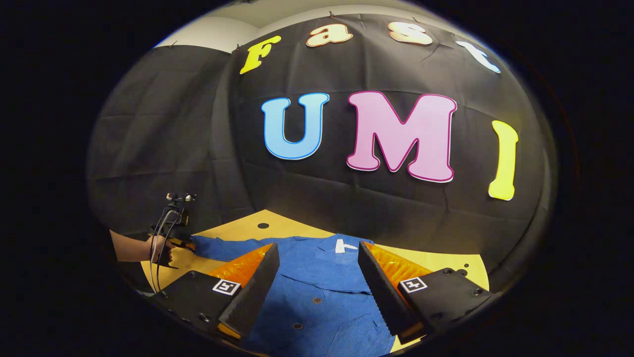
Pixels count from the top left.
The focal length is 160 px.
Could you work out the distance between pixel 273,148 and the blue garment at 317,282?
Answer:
61.1 cm
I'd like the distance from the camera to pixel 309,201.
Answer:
68.0 cm
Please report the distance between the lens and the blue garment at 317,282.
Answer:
35.1 cm
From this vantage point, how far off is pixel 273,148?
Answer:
67.4 cm
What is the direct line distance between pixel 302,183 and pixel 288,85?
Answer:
50.7 cm
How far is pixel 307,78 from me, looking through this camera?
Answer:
52.8 cm
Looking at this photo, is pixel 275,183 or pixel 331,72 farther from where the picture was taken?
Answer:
Pixel 275,183
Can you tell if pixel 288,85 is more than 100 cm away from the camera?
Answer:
No
